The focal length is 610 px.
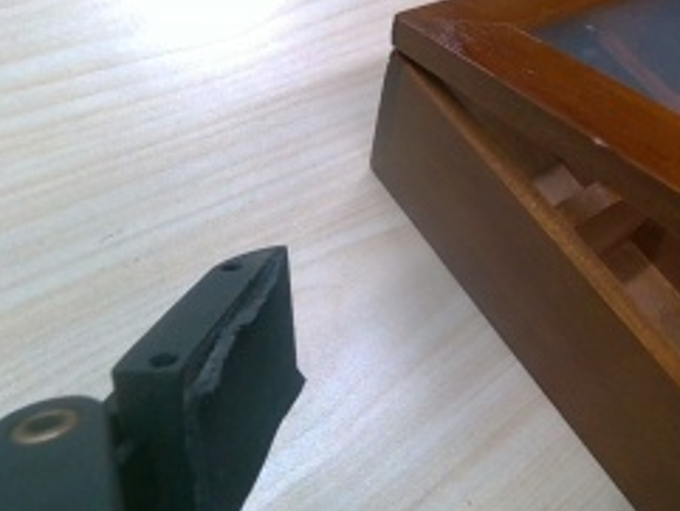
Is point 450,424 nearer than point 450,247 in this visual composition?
Yes

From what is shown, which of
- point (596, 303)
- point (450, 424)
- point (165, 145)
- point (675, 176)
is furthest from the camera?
point (165, 145)

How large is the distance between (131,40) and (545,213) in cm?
16.3

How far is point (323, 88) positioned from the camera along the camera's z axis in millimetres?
228

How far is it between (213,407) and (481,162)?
4.49 inches

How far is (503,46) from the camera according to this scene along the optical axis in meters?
0.166

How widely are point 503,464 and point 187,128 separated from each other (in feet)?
0.477

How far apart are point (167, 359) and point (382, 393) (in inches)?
4.31

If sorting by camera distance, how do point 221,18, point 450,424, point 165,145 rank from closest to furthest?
1. point 450,424
2. point 165,145
3. point 221,18

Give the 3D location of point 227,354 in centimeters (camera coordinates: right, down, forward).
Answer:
(-1.3, 1.1, 7.4)

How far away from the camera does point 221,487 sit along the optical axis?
74 millimetres

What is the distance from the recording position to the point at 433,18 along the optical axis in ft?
0.576

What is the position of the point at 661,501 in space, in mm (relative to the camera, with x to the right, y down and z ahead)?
(83, 64, 149)

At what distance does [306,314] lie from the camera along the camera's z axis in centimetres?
18.2

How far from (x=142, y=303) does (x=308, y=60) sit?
0.363ft

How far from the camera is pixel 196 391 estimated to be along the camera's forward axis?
0.225 ft

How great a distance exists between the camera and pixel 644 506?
0.154m

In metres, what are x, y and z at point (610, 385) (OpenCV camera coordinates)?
(0.070, 0.034, 0.150)

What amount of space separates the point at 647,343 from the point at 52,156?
179mm

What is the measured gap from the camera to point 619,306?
0.447 feet

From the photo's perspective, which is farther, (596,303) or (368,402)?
(368,402)

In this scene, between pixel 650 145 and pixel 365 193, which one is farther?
pixel 365 193

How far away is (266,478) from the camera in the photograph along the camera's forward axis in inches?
6.24
